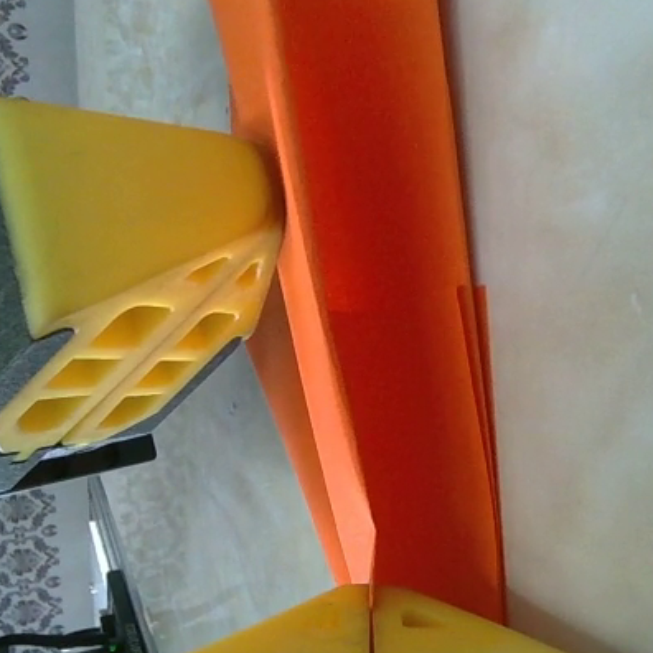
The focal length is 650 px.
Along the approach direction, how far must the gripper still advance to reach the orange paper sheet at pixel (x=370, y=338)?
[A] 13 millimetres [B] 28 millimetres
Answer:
[A] 13 millimetres
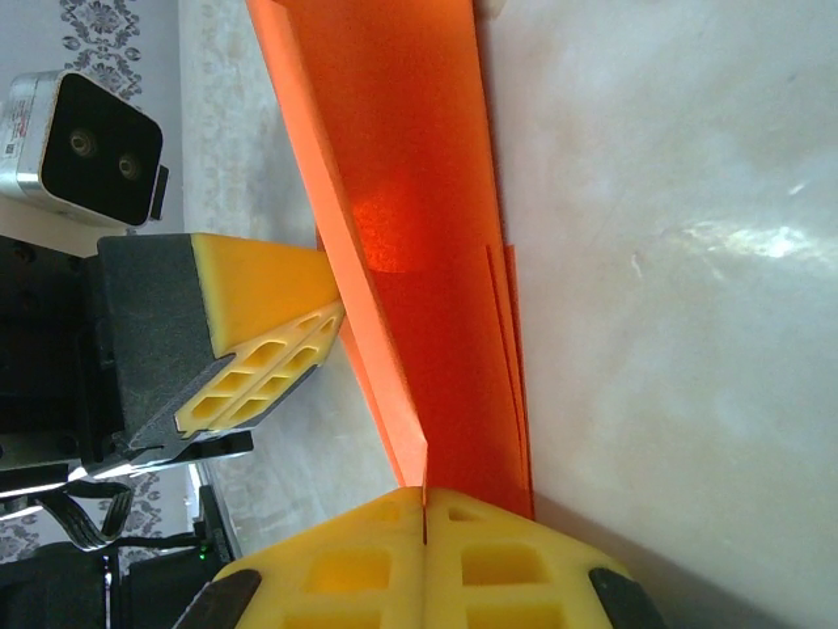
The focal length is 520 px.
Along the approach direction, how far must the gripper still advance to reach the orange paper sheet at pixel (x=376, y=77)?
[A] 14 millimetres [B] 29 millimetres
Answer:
[B] 29 millimetres
